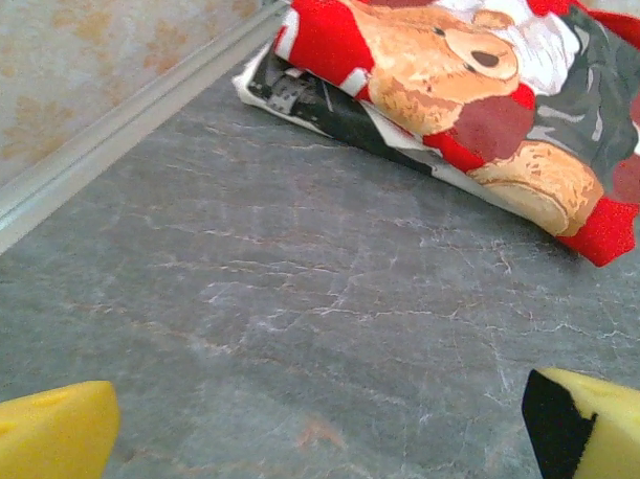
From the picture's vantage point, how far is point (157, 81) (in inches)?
13.25

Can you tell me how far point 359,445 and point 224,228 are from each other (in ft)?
0.41

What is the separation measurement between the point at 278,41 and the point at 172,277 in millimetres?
151

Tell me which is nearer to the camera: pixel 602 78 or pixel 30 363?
pixel 30 363

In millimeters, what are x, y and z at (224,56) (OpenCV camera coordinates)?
(-79, -151, 337)

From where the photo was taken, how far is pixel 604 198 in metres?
0.21

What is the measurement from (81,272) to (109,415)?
0.408 ft

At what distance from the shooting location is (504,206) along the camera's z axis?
24.0cm

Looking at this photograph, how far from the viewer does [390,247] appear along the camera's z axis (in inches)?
8.81

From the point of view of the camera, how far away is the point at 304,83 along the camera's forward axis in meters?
0.25

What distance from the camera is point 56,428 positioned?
74 millimetres

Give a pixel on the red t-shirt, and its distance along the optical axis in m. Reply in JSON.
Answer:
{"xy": [477, 82], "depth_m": 0.224}

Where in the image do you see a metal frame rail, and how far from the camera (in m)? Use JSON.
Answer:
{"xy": [110, 123], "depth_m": 0.273}

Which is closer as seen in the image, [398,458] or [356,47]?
[398,458]

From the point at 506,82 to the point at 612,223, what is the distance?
0.308 feet

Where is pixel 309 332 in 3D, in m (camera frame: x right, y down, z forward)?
(-0.005, 0.042, 0.188)

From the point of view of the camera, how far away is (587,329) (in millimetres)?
206

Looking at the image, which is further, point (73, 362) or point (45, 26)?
point (45, 26)

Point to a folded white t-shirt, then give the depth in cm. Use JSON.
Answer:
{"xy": [299, 92], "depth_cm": 25.4}

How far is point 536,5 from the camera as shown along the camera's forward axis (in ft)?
0.95
